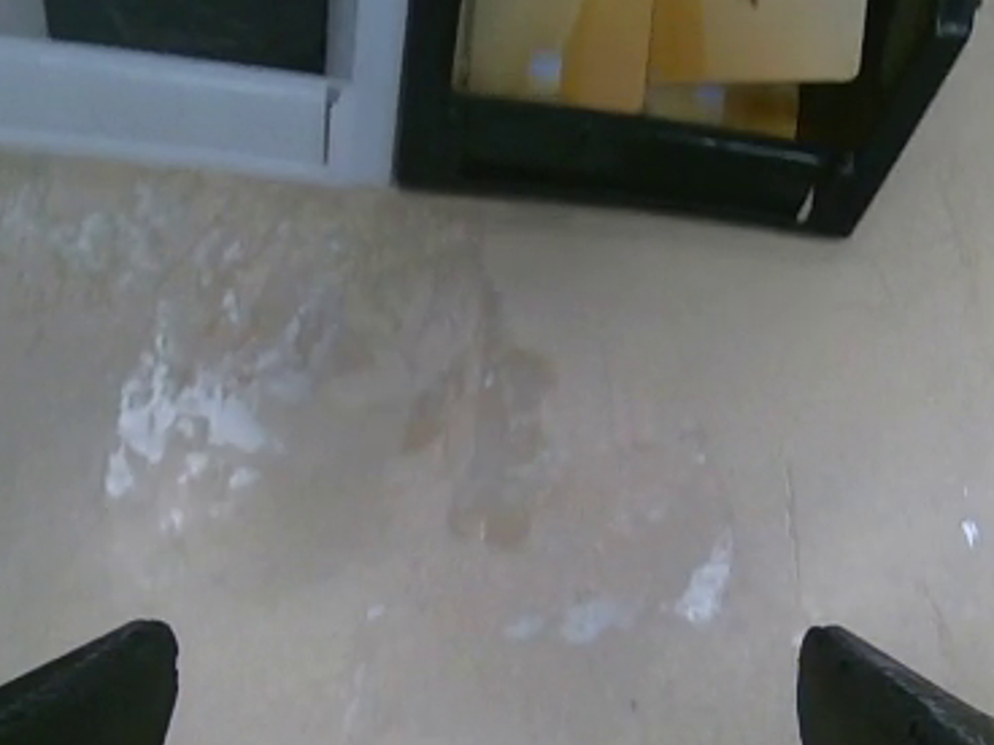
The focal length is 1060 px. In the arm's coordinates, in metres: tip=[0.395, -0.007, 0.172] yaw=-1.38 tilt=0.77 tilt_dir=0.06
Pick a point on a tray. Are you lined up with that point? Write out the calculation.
Tray: pixel (614, 163)
Going straight down, the gripper lands at: (439, 523)
Offset right in the picture ≈ 0.040 m
Offset up in the picture ≈ 0.093 m
Picture right, in the arm's axes = (cos(yaw), sin(yaw)) = (cos(-1.38), sin(-1.38)) = (0.190, -0.982)
Picture up, in the arm's axes = (-sin(yaw), cos(yaw)) = (0.982, 0.190)
Move = offset right * picture right + offset up * picture up = 0.040 * (0.190, -0.982) + 0.093 * (0.982, 0.190) = (0.099, -0.022) m
New position = tip + move = (0.395, -0.007) + (0.099, -0.022) = (0.494, -0.029) m
Length of the move = sqrt(0.099^2 + (-0.022)^2) = 0.101 m
Lined up (within 0.02 m)? 0.101 >= 0.02, so no
